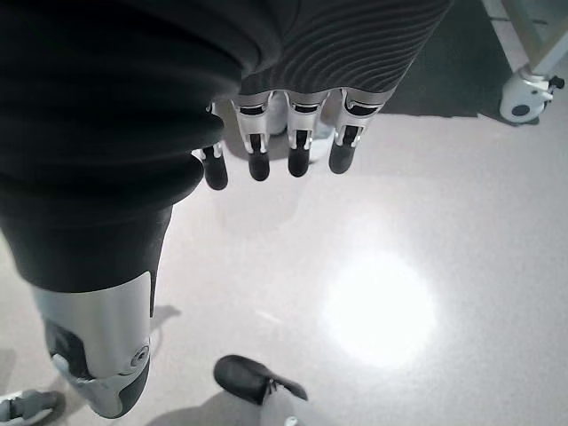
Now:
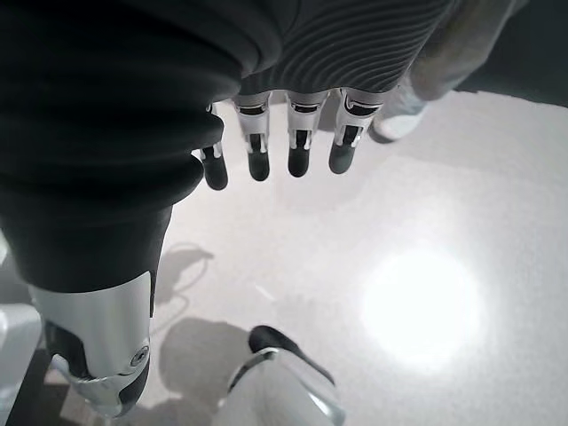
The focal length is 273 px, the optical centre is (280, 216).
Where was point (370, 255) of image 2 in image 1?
[313, 263]
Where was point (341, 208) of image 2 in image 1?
[280, 227]
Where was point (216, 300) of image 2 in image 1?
[176, 342]
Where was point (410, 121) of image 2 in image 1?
[322, 144]
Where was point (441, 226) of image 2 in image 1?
[365, 226]
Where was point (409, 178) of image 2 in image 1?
[332, 191]
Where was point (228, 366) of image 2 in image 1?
[198, 407]
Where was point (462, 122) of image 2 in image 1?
[363, 139]
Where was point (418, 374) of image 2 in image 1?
[375, 361]
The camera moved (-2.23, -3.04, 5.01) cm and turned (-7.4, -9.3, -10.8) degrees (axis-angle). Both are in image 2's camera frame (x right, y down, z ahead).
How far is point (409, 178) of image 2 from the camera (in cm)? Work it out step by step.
Match in image 1: (332, 191)
Lens distortion: small
Without the rotation = (332, 191) rotated by (7.4, 9.3, 10.8) degrees = (389, 168)
Disparity in x = 389 - 409 = -20 px
Pixels from centre = 389 - 280 = 109 px
Depth = (focal length * move right - pixels from centre * move ahead) / disparity = (273 * (-2.23) - 109 * 5.01) / (-20) = (-608.79 - 546.09) / (-20) = -1154.88 / (-20) = 57.7 cm
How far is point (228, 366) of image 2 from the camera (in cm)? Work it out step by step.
Match in image 1: (198, 407)
Lens distortion: small
Without the rotation = (198, 407) rotated by (7.4, 9.3, 10.8) degrees = (221, 340)
Disparity in y = 340 - 366 = -26 px
Pixels from centre = 340 - 216 = 124 px
Depth = (focal length * move down - pixels from centre * move ahead) / disparity = (273 * (-3.04) - 124 * 5.01) / (-26) = (-829.92 - 621.24) / (-26) = -1451.16 / (-26) = 55.8 cm
